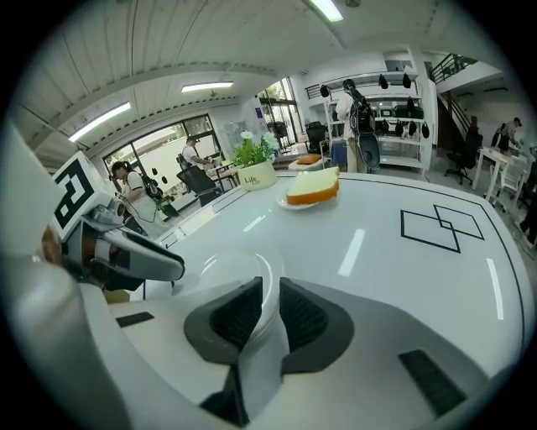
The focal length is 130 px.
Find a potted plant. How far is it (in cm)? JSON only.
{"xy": [256, 174], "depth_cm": 37.7}
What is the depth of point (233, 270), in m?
0.149
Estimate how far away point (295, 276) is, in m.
0.133
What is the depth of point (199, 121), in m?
3.221
